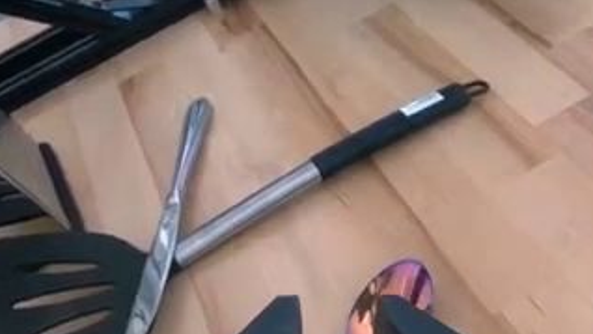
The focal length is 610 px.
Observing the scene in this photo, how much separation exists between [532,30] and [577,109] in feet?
0.264

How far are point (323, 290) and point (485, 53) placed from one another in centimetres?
20.8

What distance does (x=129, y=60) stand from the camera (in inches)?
22.03

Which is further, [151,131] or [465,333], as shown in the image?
[151,131]

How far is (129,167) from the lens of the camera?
18.29 inches

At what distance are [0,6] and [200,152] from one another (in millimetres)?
218

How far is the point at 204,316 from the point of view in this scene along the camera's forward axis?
356 mm

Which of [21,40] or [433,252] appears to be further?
[21,40]

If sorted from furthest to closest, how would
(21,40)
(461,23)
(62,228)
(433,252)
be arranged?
(21,40)
(461,23)
(62,228)
(433,252)

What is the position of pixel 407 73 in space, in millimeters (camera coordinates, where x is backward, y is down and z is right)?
(-440, -66, 79)

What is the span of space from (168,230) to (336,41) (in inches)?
8.05

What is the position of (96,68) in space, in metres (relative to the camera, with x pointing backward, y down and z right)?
(-0.570, -0.091, -0.187)

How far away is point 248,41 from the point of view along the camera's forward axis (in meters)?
0.523

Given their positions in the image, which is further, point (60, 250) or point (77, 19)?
point (77, 19)

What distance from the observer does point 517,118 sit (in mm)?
384

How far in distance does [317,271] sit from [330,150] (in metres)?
0.079

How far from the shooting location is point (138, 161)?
18.30 inches

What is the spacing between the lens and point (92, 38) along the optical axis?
1.862 ft

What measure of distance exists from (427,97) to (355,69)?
8.4 cm

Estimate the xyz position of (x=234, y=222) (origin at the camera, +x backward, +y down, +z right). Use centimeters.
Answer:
(-38.0, 3.6, -4.0)

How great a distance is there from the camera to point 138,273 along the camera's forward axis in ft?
1.246

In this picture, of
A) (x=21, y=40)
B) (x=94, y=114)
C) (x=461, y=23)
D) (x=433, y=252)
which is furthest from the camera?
(x=21, y=40)

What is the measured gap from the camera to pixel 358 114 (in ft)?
1.403
